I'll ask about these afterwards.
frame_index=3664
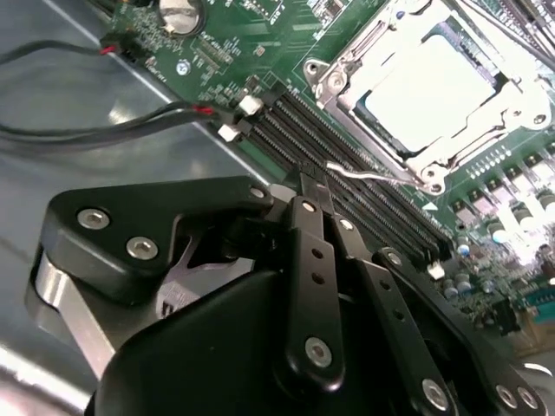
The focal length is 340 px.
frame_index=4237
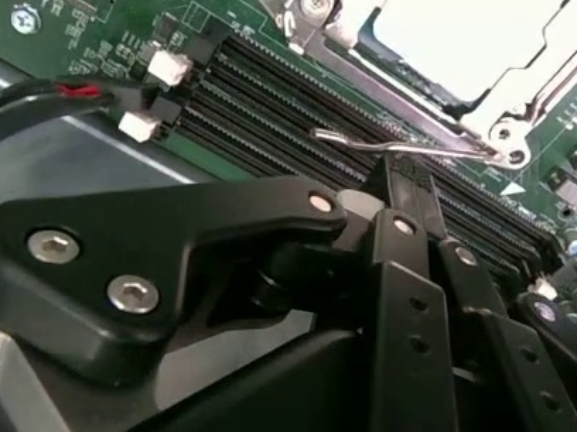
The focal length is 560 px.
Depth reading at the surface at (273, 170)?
7.3 inches
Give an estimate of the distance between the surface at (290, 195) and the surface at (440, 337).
1.7 inches
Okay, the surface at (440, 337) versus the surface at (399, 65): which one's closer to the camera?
the surface at (440, 337)
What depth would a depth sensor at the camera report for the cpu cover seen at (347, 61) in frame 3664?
6.2 inches
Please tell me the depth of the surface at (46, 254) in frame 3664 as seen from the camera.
2.8 inches
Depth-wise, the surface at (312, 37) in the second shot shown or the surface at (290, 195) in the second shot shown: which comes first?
the surface at (290, 195) in the second shot shown
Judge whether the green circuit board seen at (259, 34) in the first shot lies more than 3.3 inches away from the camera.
yes
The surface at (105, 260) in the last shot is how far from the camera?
3.1 inches
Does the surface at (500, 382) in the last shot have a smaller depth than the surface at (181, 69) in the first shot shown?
yes
